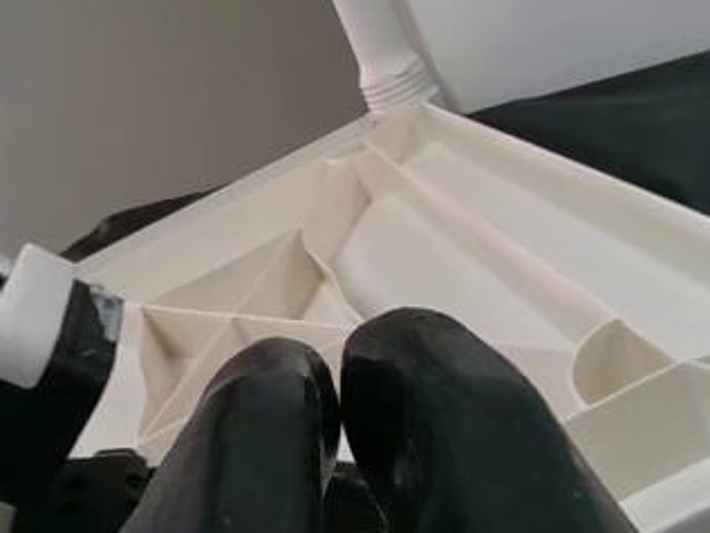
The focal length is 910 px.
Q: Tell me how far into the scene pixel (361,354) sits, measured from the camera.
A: It's 92 mm away.
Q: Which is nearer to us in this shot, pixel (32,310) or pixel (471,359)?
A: pixel (471,359)
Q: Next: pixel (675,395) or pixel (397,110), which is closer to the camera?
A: Pixel (675,395).
